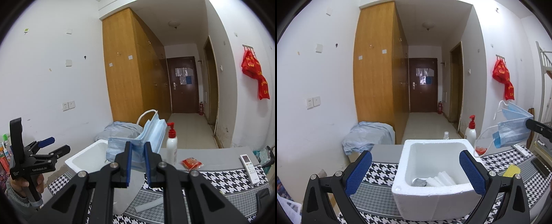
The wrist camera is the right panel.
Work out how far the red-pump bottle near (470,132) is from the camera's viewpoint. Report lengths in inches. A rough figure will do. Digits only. 15
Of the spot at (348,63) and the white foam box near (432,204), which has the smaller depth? white foam box near (432,204)
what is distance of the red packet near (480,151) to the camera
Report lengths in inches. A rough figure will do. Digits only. 17
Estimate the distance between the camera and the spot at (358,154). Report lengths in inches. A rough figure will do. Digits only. 40
